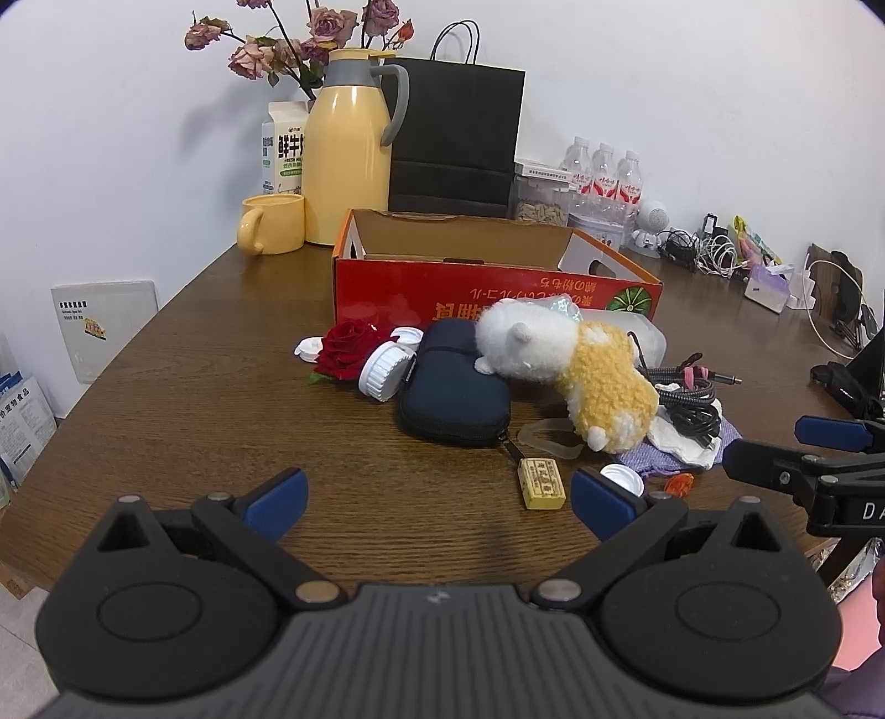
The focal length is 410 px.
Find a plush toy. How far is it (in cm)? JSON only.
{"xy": [526, 340], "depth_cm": 25.9}
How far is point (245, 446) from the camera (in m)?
0.237
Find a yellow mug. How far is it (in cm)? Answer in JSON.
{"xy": [271, 225], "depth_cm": 52.7}
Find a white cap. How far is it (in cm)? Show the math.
Location: (385, 368)
Edge pixels: (372, 397), (396, 343)
Size in pixels = √((396 - 372)² + (397 - 343)²) = 59 px
Physical size ≈ 4.0 cm
Distance = focal length × physical size / size in pixels = 410 × 4.0 / 59 = 27.8 cm
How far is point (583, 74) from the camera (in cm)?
67.0
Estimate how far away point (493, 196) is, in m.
0.709
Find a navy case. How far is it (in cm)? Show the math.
Location: (449, 402)
Edge pixels: (405, 382), (506, 382)
Size in pixels = 506 - 405 = 101 px
Physical size ≈ 6.8 cm
Distance = focal length × physical size / size in pixels = 410 × 6.8 / 101 = 27.6 cm
